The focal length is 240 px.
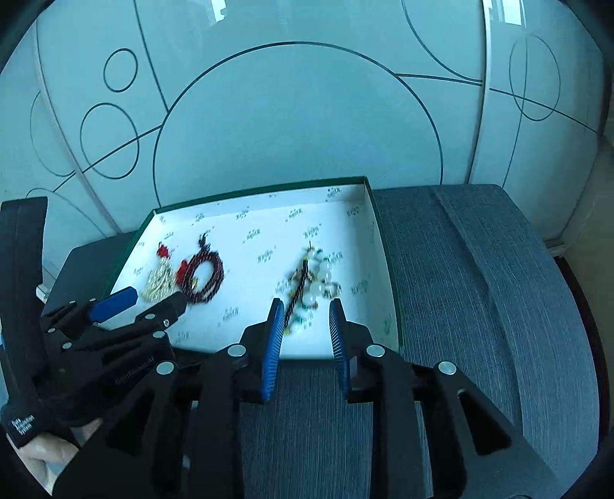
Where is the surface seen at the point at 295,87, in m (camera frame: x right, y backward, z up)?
(-0.015, -0.246, 0.201)

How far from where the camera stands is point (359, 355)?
79mm

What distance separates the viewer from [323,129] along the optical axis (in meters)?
0.290

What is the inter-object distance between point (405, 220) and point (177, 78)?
0.352 metres

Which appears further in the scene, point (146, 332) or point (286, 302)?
point (286, 302)

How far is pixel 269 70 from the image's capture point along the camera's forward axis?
22.7 cm

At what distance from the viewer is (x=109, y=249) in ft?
1.131

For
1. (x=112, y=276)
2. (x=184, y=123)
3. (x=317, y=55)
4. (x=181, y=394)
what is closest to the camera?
(x=181, y=394)

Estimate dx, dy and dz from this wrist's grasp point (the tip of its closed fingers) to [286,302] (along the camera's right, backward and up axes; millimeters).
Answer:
(-20, -89, -14)

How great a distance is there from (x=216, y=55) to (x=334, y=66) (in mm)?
148

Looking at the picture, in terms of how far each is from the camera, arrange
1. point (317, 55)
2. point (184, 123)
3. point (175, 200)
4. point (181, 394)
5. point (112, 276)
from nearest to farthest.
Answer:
point (181, 394) → point (317, 55) → point (112, 276) → point (184, 123) → point (175, 200)

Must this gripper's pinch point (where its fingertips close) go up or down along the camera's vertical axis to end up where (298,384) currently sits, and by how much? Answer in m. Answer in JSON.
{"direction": "down", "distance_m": 0.072}

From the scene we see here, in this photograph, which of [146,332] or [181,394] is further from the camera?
[146,332]

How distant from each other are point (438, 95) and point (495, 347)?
31.6 cm

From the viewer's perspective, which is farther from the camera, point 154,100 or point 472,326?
point 154,100

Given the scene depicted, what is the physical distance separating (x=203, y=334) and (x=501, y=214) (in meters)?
0.400

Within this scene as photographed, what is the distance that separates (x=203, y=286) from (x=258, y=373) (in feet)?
0.641

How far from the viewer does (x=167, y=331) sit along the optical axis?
0.696 ft

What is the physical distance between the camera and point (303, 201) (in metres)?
0.305

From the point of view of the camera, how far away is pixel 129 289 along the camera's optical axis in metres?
0.176

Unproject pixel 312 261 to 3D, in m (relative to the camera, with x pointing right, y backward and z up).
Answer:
(0.005, -0.245, -0.013)

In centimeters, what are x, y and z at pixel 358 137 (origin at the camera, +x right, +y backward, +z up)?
(7.2, -29.8, 15.4)

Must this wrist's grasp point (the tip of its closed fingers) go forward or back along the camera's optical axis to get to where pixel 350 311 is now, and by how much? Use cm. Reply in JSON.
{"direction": "forward", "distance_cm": 7.2}

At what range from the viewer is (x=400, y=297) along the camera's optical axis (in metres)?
0.203

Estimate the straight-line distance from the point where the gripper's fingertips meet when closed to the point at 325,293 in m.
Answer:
0.090

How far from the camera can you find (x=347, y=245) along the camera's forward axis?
9.93 inches

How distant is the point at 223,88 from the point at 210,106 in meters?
0.033
